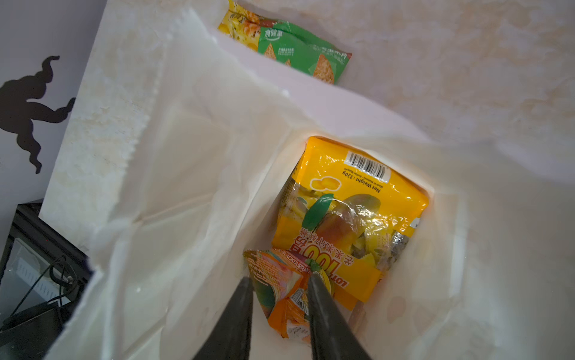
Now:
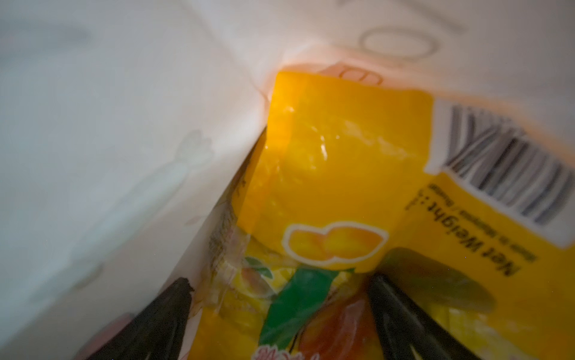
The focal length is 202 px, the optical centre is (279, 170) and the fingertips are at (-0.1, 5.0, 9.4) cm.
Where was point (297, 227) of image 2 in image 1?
[314, 179]
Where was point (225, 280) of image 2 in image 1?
[289, 206]
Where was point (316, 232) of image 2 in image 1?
[319, 180]
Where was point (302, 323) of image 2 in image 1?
[317, 225]
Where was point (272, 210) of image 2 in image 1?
[306, 174]
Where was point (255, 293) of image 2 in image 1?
[300, 210]
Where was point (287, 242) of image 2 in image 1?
[311, 184]
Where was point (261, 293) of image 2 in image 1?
[302, 210]
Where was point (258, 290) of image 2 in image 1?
[301, 209]
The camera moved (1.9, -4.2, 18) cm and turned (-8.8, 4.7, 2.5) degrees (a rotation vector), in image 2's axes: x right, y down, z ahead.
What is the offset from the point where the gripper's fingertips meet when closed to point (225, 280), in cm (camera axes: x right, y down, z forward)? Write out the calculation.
Same point in image 1: (289, 206)
Lens distortion: small
With the camera's turn undone = (289, 206) rotated by (8.8, -4.7, -2.5) degrees = (273, 174)
Parallax in y = 174 - 280 = -106 px
Pixels from centre = 174 - 170 = 4 px
Depth = (focal length × move down - pixels from centre × move ahead) / parallax = (202 × (-4.2) - 4 × 18) / (-106) = (-848.4 - 72) / (-106) = -920.4 / (-106) = 8.7 cm
Right of the camera ≈ -2.3 cm
Down from the camera ≈ 4.4 cm
From the fingertips = (right, down, depth) - fingertips = (-2.3, 4.4, 8.7) - (-0.1, 5.0, 9.4) = (-2.2, -0.6, -0.7) cm
Between the fingers? maybe
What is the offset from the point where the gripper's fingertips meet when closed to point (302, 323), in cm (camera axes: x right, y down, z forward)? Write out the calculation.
Same point in image 1: (317, 225)
Lens distortion: small
With the camera's turn undone = (317, 225) rotated by (8.8, -4.7, -2.5) degrees = (301, 191)
Parallax in y = 191 - 323 = -132 px
Pixels from centre = 191 - 170 = 21 px
Depth = (focal length × move down - pixels from centre × move ahead) / parallax = (202 × (-4.2) - 21 × 18) / (-132) = (-848.4 - 378) / (-132) = -1226.4 / (-132) = 9.3 cm
Right of the camera ≈ 1.1 cm
Down from the camera ≈ 6.6 cm
From the fingertips = (right, down, depth) - fingertips = (1.1, 6.6, 9.3) - (-0.1, 5.0, 9.4) = (1.2, 1.6, -0.1) cm
Between the fingers? maybe
